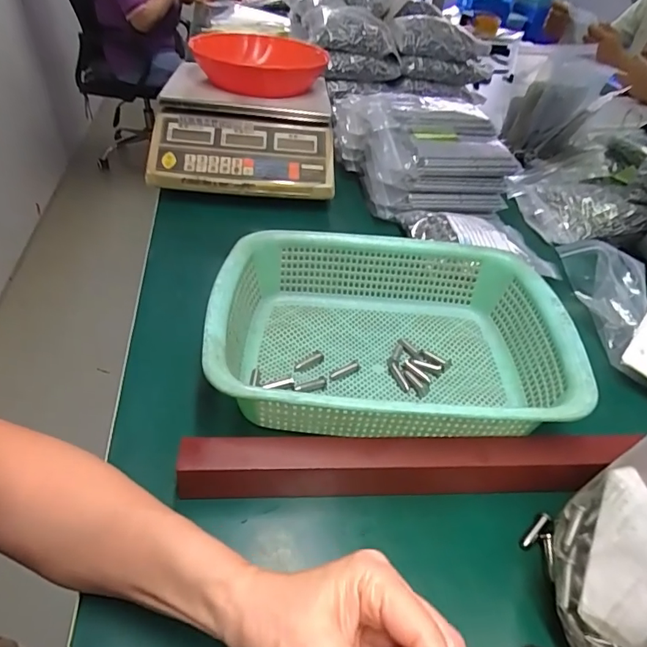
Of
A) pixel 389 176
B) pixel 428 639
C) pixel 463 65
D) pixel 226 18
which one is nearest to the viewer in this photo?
pixel 428 639

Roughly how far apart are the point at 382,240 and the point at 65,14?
1.795 m

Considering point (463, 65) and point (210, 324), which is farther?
point (463, 65)

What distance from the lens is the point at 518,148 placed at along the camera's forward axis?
890 millimetres

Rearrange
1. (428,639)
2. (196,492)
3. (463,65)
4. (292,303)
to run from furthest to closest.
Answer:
(463,65), (292,303), (196,492), (428,639)

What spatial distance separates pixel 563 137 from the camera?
0.818m

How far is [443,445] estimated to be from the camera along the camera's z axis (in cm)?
34.7

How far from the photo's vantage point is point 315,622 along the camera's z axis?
202mm

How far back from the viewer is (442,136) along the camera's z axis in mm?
662

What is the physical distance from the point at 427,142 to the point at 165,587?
0.591 metres

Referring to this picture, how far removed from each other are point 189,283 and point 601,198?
582 mm

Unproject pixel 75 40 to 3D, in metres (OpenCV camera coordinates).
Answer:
(-0.902, -1.028, 1.698)

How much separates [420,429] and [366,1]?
2.996 feet

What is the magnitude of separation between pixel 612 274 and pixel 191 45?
64.5 cm

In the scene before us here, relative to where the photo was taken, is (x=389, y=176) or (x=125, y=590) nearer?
(x=125, y=590)

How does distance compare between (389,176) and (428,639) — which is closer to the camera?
(428,639)

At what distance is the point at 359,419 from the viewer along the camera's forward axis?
13.62 inches

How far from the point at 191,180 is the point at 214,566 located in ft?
1.691

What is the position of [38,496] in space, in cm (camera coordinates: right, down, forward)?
(-16.3, 9.9, 26.7)

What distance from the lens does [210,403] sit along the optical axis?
1.289 ft

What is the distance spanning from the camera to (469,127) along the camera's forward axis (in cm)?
67.2

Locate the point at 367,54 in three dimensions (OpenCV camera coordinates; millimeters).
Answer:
(84, -516, 897)

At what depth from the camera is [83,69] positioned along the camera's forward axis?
1.813 m
